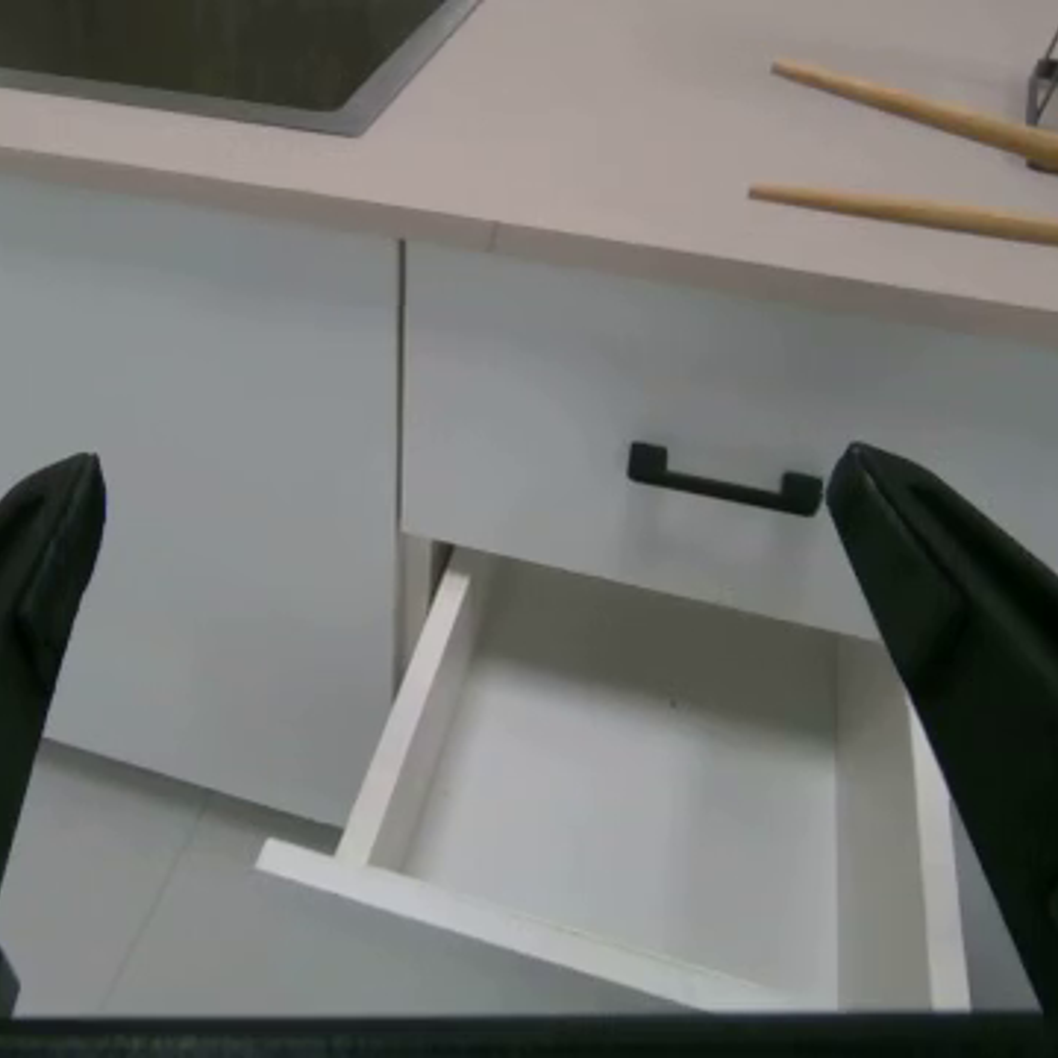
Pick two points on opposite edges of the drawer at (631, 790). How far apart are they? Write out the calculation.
Physical size ≈ 32.3 cm
Endpoints: (385, 734), (952, 865)
Apparent size = √((952 - 385)² + (865 - 734)²) = 582 px
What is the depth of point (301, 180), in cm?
48.4
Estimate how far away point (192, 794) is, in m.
1.043
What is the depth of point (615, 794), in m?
0.702
